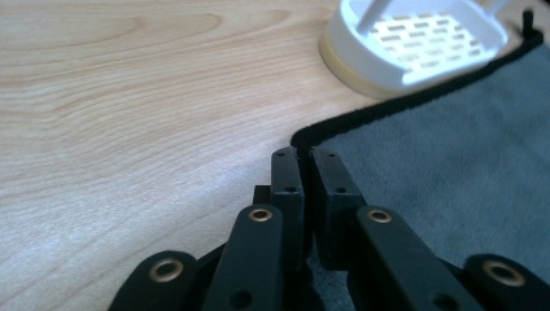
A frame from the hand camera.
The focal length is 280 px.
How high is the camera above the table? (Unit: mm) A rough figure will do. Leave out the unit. 101
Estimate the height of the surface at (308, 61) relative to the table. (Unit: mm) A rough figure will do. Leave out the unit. 0
